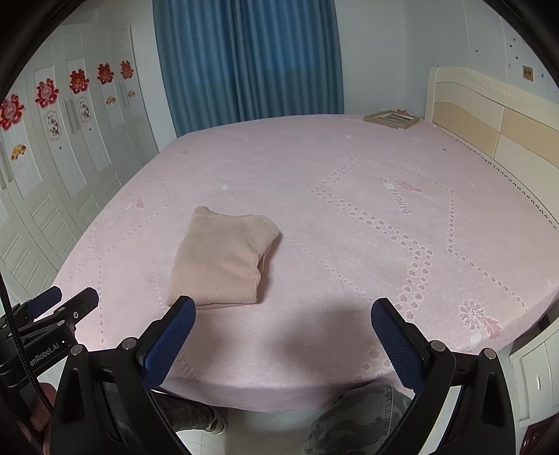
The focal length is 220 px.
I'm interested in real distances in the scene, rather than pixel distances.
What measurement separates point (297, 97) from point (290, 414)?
240.9 cm

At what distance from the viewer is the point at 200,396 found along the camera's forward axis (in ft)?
0.992

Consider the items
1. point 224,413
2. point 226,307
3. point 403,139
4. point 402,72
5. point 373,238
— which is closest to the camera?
point 226,307

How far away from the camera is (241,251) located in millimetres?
398

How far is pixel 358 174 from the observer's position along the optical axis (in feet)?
2.304

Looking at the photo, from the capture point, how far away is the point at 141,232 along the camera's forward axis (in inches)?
22.62

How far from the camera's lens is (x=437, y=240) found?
0.443m

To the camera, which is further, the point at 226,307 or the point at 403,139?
the point at 403,139

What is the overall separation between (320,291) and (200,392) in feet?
0.950

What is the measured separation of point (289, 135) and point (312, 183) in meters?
0.591

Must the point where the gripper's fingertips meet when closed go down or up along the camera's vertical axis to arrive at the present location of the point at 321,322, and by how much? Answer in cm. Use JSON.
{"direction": "down", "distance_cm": 10.3}

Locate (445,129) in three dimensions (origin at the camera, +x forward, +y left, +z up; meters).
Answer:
(1.183, -1.267, 0.852)

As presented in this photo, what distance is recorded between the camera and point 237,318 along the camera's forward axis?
1.155 ft

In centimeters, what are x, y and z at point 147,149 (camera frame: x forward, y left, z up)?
(202.4, 159.0, 104.1)

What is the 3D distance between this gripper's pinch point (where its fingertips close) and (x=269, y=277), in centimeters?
29.0

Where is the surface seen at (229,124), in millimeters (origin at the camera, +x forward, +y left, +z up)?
(1547, 436, 919)

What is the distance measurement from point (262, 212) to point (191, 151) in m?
0.839

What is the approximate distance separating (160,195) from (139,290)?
46.7 cm

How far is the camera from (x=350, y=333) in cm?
31.8

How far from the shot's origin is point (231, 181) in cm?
73.8

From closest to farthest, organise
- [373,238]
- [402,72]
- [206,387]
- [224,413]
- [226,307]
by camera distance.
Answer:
[206,387]
[226,307]
[373,238]
[224,413]
[402,72]

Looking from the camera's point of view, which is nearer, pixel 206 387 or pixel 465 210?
pixel 206 387

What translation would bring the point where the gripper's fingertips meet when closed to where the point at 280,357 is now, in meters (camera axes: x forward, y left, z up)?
(0.168, 0.007, -0.144)

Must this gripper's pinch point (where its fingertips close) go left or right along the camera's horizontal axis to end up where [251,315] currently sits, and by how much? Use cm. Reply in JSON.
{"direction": "left", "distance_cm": 5.7}

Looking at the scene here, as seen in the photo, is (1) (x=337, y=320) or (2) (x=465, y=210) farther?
(2) (x=465, y=210)

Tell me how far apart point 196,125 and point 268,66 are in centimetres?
99.9

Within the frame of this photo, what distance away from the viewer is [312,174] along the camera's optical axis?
28.31 inches
